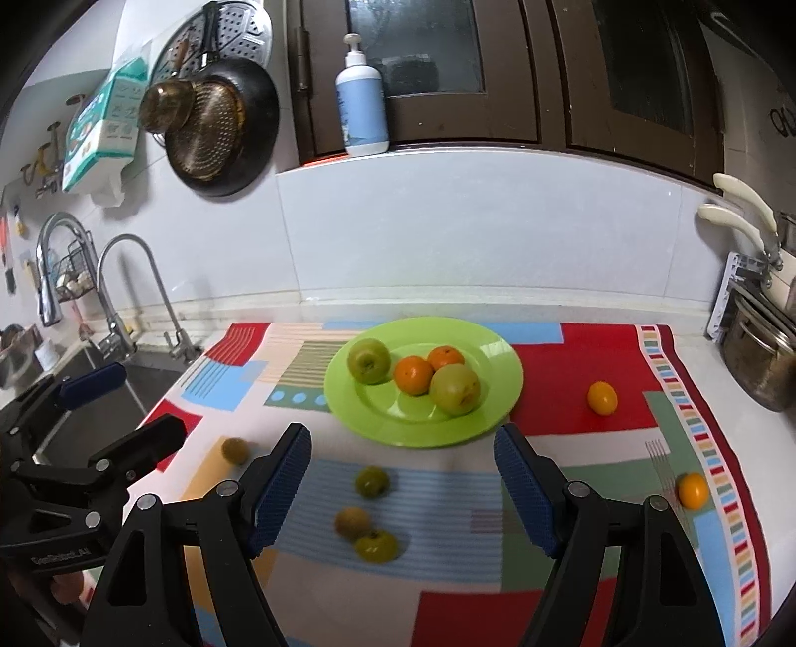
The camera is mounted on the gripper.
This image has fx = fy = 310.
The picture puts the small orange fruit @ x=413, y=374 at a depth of 306 mm.
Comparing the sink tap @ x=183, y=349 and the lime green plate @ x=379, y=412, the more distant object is the sink tap.
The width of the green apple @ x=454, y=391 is 47 mm.
